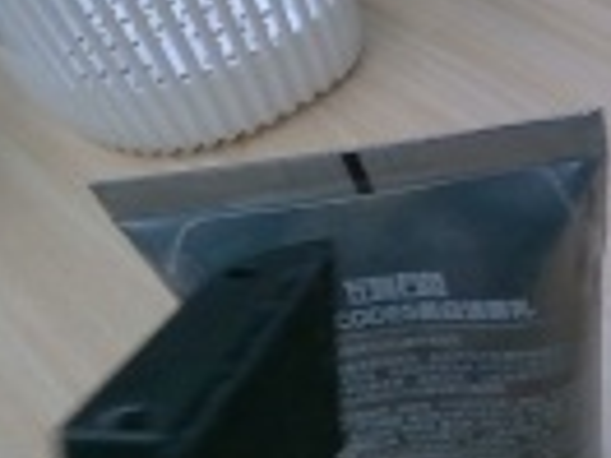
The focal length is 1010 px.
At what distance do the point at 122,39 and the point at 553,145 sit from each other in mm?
236

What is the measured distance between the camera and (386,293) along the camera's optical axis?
0.391 feet

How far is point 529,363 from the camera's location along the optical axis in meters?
0.134

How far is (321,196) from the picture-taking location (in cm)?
10.3

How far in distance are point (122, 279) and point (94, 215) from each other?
1.41 inches

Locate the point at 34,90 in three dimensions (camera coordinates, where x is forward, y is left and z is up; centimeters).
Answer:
(37.0, 8.6, 4.7)

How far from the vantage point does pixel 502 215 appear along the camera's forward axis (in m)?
0.120

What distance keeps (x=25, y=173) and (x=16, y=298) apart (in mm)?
61

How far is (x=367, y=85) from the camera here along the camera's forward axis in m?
0.367

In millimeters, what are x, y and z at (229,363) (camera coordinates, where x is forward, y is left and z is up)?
(79, 5, -10)

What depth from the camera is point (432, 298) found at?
125mm

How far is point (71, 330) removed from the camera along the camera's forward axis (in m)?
0.327

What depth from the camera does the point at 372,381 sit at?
130 millimetres

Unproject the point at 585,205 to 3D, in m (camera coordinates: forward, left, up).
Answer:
(0.116, -0.033, 0.003)

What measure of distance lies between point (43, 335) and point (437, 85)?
149 millimetres

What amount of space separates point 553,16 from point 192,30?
0.129 m

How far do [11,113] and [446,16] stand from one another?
6.58 inches

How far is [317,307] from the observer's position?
3.70 inches
